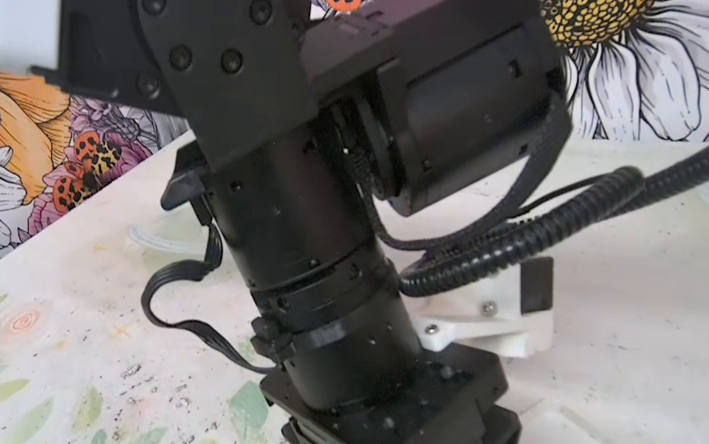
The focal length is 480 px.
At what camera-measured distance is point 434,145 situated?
0.571 feet

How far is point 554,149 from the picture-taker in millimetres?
188

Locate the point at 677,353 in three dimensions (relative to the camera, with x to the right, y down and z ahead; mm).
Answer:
(195, 80, 346)

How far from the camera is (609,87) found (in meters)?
0.58

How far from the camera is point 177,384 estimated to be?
0.36 m

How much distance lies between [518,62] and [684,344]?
26.1 cm

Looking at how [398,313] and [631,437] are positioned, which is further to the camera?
[631,437]

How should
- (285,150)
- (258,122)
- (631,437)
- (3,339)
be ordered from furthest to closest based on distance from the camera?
1. (3,339)
2. (631,437)
3. (285,150)
4. (258,122)

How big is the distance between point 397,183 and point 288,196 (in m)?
0.04

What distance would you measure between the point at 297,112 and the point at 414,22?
5.1 centimetres

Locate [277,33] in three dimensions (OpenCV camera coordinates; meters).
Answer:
(-0.021, -0.044, 0.128)

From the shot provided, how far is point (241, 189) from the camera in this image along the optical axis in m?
0.16

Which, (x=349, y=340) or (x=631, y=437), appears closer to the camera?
(x=349, y=340)

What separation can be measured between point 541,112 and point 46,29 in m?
0.15

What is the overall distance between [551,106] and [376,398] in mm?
113

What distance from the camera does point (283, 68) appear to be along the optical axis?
5.18 inches

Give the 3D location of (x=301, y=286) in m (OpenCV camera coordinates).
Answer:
(-0.020, 0.022, 0.172)

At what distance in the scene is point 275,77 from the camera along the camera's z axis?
131 mm

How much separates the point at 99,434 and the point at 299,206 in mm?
282

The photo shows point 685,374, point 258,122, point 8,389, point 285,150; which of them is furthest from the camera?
point 8,389

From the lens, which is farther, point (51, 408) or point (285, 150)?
point (51, 408)

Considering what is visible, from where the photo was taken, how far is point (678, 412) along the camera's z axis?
12.21 inches

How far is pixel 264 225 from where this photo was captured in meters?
0.16
